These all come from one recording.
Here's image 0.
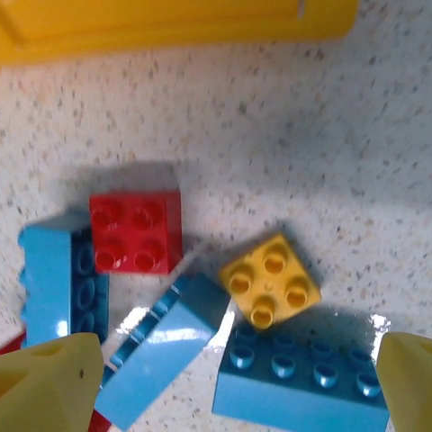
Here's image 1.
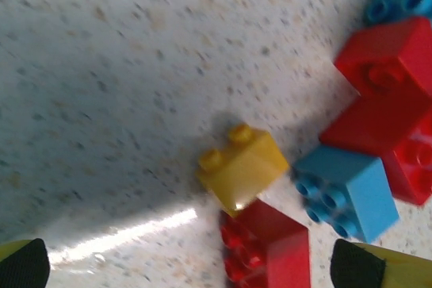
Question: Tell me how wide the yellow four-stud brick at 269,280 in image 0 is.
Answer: From the image, the width of the yellow four-stud brick at 269,280 in image 0 is estimated at 3.2 cm.

